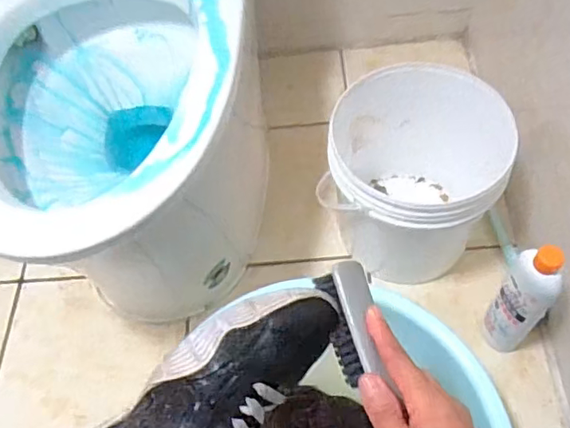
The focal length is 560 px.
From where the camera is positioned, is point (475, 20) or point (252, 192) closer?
point (252, 192)

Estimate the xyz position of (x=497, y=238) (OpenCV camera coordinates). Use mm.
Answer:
(361, 41, 932)

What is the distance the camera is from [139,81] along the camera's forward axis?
2.828 ft

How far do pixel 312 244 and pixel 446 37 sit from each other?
53.5cm

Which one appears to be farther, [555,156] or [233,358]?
[555,156]

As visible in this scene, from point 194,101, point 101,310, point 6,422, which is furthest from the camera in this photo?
point 101,310

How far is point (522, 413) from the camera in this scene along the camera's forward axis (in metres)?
0.784

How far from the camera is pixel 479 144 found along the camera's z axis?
0.795 meters

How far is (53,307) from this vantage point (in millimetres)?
949

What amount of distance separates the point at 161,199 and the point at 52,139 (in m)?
0.301

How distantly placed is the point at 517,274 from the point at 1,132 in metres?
0.687

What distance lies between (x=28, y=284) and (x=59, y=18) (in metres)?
0.451

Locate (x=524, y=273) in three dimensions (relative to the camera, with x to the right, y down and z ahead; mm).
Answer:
(300, 74, 687)

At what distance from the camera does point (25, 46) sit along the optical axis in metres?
0.797

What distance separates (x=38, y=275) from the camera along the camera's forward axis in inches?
38.51

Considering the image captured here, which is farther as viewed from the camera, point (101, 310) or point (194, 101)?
point (101, 310)

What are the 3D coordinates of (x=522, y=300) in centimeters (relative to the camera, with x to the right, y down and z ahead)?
(30.6, 11.1, 70.7)

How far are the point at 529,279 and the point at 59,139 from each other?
652 mm

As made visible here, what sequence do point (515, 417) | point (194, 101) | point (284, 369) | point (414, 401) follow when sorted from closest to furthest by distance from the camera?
point (414, 401) < point (284, 369) < point (194, 101) < point (515, 417)

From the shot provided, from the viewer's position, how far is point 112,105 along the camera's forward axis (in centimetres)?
86.1

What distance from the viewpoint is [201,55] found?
660mm

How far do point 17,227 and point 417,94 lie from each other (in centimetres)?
57.5

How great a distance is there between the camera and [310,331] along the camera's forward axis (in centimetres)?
40.0
